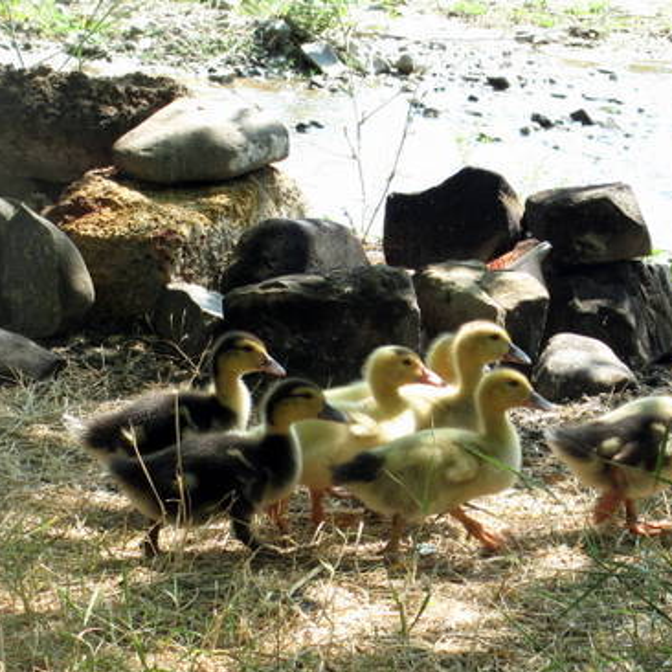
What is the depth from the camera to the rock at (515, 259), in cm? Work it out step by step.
Opposite edges: (486, 265), (545, 279)
True size across the view ≈ 28.2 cm
Size in the image = √((545 - 486)² + (279 - 265)²) = 61 px
Focal length ≈ 1570 px
Distance = focal length × true size / size in the image = 1570 × 28.2 / 61 = 725.8 cm
